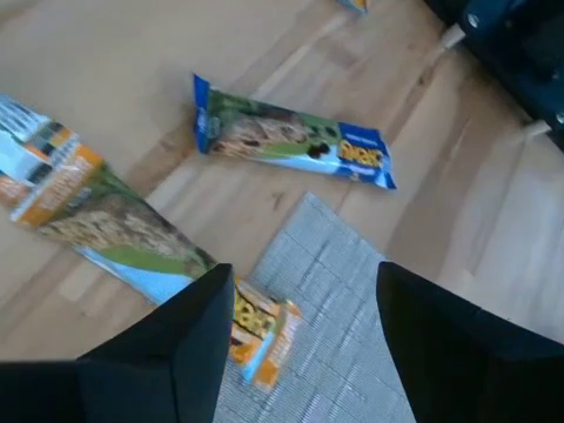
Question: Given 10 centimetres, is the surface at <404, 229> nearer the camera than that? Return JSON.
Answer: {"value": false}

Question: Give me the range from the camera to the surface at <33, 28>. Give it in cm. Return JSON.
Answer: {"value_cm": 17.7}

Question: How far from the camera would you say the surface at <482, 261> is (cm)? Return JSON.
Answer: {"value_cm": 26.5}

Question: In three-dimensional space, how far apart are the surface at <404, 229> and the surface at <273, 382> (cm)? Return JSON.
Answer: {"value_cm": 12.5}

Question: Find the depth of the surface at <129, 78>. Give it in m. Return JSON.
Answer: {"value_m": 0.192}

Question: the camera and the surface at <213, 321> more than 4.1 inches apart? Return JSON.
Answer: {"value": false}

